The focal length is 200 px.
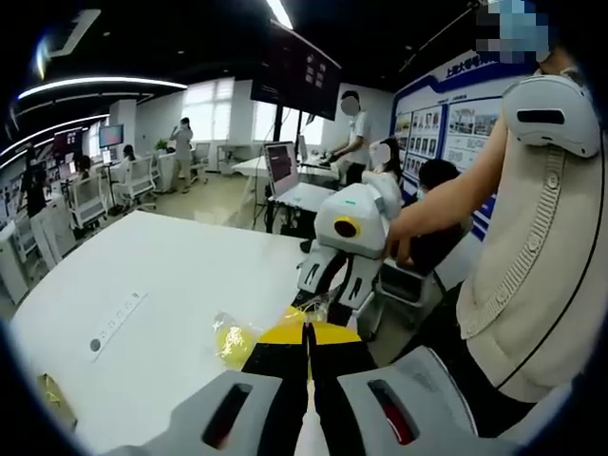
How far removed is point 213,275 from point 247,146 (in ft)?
14.91

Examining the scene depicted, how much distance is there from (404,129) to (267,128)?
3.06 m

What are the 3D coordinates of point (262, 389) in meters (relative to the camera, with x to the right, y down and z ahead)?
(-0.014, 0.050, 0.047)

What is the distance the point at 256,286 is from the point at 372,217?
447 millimetres

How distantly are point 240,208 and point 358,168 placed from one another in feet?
6.20

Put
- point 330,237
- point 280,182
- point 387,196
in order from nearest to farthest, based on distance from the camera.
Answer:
1. point 387,196
2. point 330,237
3. point 280,182

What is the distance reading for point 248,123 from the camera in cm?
427.8

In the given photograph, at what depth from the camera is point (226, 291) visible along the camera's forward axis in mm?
502

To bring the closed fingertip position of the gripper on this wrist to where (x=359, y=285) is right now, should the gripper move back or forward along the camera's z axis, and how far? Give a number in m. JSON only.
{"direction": "forward", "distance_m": 0.086}

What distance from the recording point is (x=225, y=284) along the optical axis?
0.52 meters

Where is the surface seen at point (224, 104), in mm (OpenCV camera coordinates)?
(-2103, -3130, 4050)

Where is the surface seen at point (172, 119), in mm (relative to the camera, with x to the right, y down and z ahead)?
(-3824, -3074, 4088)

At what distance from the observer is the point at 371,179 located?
201 millimetres

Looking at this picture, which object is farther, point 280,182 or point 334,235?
point 280,182

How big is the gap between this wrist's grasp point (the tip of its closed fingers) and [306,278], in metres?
0.09

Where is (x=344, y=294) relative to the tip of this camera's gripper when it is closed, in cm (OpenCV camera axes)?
(4.2, 2.2, 8.6)

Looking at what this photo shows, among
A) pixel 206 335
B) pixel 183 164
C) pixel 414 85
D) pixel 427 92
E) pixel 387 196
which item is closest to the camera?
pixel 387 196

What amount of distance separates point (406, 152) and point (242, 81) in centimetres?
414.6

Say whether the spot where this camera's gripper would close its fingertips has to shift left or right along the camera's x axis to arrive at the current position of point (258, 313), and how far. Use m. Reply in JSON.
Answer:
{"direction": "left", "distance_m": 0.118}

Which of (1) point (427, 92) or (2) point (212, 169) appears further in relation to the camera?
(2) point (212, 169)

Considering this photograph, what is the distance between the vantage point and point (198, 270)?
555 millimetres

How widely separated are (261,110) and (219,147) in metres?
1.37

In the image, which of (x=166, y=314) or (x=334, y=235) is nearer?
(x=334, y=235)

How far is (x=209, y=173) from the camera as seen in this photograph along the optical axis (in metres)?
4.69

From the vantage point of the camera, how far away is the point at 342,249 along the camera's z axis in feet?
0.72

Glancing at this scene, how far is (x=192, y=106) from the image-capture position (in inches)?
157.87

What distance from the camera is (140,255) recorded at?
55.1 centimetres
